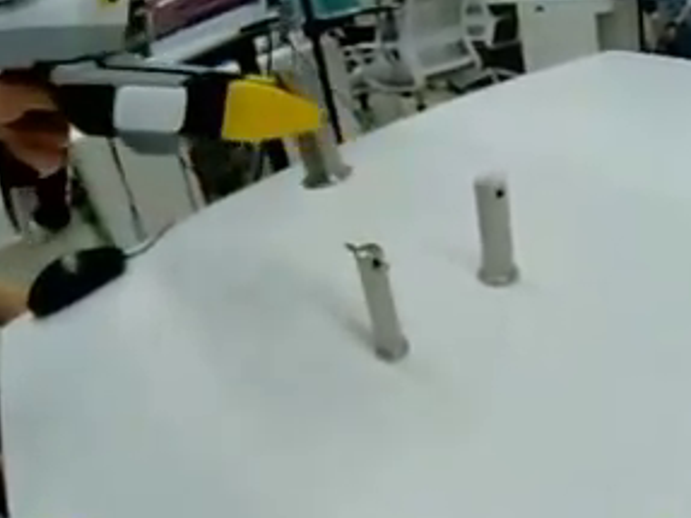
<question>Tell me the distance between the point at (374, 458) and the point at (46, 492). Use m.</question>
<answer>roughly 0.188 m</answer>
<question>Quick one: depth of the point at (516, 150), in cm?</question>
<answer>roughly 49.2 cm</answer>
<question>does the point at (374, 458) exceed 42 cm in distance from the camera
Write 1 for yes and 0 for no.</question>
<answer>0</answer>
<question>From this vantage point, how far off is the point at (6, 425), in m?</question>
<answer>roughly 0.292 m</answer>
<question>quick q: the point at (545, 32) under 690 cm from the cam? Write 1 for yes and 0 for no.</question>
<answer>1</answer>
